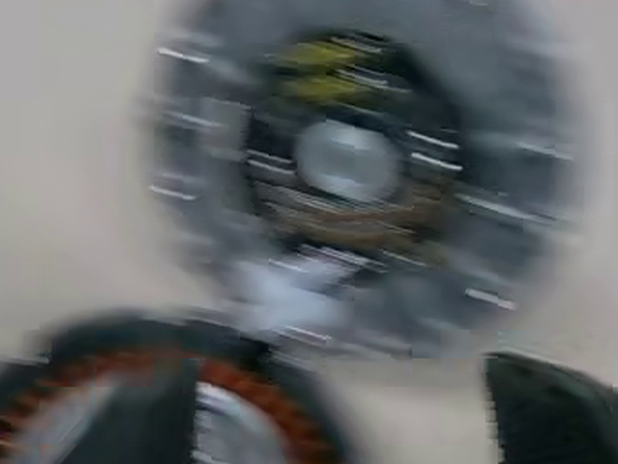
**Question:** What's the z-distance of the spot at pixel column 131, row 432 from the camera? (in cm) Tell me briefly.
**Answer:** I'd estimate 7.3 cm.

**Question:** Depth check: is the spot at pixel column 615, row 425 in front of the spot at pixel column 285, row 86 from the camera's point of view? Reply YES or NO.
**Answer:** YES

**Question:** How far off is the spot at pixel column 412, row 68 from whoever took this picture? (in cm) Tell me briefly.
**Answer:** It's 14.2 cm away.

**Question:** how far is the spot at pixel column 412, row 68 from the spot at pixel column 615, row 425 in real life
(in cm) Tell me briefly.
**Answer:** About 8.5 cm, straight-line.

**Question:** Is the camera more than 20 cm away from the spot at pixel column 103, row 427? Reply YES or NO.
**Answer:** NO

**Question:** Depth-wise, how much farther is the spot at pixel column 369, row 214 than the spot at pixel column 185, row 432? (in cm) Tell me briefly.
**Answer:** The gap is 6.9 cm.

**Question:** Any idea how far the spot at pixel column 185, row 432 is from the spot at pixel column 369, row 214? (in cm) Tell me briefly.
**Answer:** ~8.0 cm

